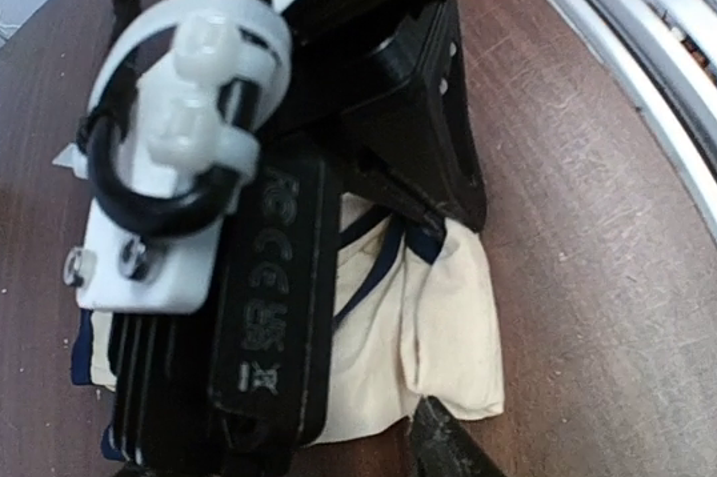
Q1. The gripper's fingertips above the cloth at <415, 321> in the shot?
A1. no

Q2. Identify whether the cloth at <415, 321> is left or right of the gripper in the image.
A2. right

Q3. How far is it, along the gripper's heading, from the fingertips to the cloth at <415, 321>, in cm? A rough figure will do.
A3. 5

